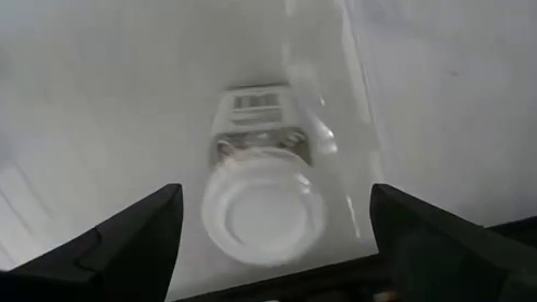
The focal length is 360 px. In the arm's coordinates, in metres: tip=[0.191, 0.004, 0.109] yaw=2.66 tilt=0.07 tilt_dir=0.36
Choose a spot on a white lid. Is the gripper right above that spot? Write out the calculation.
White lid: pixel (264, 215)
Spot straight below the gripper: (279, 176)
Gap right in the picture: about -0.005 m
Gap up in the picture: about -0.015 m
Picture right, in the arm's axes = (cos(yaw), sin(yaw)) = (cos(2.66), sin(2.66)) = (-0.886, 0.463)
Picture up, in the arm's axes = (-sin(yaw), cos(yaw)) = (-0.463, -0.886)
Move = gap right * picture right + gap up * picture up = -0.005 * (-0.886, 0.463) + (-0.015) * (-0.463, -0.886) = (0.011, 0.011) m
Goal = tip + move = (0.191, 0.004) + (0.011, 0.011) = (0.202, 0.015) m
Length of the move = sqrt(0.011^2 + 0.011^2) = 0.016 m
Lined up (within 0.02 m)? 0.016 < 0.02, so yes
